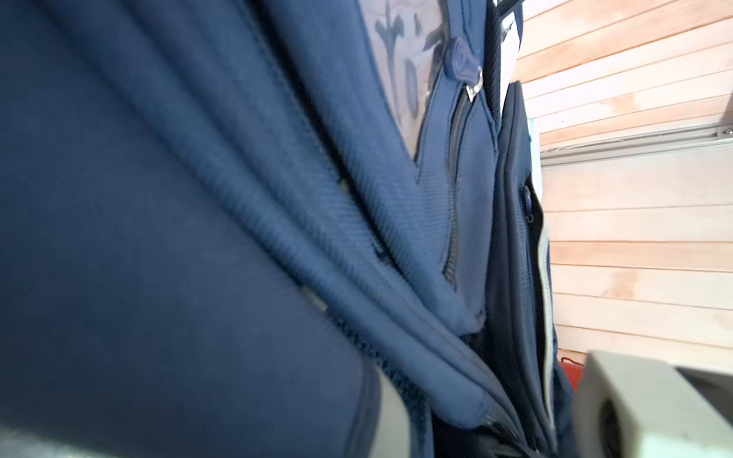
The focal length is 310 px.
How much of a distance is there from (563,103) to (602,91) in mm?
67

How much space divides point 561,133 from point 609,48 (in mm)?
239

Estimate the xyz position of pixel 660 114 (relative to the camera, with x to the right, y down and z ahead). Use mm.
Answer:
(613, -225, 630)

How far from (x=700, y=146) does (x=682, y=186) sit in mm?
84

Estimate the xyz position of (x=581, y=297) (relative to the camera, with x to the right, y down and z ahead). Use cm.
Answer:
(50.4, 14.8, 71.6)

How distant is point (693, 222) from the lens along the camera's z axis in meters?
0.633

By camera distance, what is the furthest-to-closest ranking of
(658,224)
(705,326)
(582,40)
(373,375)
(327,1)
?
1. (658,224)
2. (705,326)
3. (582,40)
4. (373,375)
5. (327,1)

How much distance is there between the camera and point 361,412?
69 mm

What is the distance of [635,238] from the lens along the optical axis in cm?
68.3

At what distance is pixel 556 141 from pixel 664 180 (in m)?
0.230

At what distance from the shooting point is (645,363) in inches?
3.40

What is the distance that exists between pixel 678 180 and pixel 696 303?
24.4 cm

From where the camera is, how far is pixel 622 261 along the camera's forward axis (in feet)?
2.257

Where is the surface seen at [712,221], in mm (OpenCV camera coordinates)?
(704, -16, 618)

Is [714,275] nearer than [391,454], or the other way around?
[391,454]

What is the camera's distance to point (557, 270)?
758 mm

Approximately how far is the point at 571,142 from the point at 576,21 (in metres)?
0.354

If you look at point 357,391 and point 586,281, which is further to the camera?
point 586,281

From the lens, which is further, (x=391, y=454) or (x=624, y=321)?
(x=624, y=321)

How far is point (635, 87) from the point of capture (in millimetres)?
577

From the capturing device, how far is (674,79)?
0.547 meters

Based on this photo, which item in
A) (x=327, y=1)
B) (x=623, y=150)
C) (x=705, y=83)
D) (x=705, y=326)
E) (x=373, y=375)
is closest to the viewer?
(x=327, y=1)

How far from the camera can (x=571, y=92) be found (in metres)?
0.612
